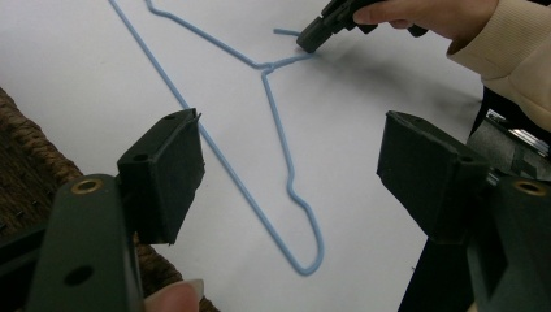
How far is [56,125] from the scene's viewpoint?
0.23 meters

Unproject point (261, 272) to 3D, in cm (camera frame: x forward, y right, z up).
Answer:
(21.5, -1.0, -8.8)

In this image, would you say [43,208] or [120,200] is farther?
[43,208]

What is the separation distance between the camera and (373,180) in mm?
286

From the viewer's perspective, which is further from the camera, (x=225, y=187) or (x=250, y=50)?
(x=250, y=50)

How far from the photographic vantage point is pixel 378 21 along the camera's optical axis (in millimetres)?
294

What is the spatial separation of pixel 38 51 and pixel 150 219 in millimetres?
288

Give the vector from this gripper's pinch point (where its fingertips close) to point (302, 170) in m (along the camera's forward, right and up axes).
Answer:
(0.163, 0.021, -0.019)

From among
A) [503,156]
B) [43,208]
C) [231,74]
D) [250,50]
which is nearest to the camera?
[43,208]

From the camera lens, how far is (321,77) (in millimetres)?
346

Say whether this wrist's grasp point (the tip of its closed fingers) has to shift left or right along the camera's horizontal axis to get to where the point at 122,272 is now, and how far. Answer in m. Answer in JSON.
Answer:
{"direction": "left", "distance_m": 0.032}

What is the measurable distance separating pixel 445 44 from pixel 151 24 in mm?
441

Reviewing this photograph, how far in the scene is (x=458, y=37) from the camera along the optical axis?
31.2 cm

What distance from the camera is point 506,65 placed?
12.23 inches

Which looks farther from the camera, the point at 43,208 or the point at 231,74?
the point at 231,74

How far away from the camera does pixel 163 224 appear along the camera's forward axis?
0.267ft

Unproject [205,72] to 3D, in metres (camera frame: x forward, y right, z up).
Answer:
(0.304, -0.075, 0.091)

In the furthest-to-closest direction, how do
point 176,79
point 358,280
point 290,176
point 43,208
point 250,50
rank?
point 250,50, point 176,79, point 290,176, point 358,280, point 43,208

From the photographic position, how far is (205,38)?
0.33 metres

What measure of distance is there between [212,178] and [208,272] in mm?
76

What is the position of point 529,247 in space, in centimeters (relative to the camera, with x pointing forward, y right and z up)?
(5.3, 4.8, -1.7)

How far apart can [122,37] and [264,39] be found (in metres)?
0.16

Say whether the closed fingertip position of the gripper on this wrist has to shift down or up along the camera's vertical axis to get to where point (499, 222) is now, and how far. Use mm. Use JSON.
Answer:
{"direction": "down", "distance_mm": 20}

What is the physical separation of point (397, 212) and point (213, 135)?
0.19 meters

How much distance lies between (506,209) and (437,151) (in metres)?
0.02

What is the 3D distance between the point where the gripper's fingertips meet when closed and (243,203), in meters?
0.14

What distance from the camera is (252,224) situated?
23.2cm
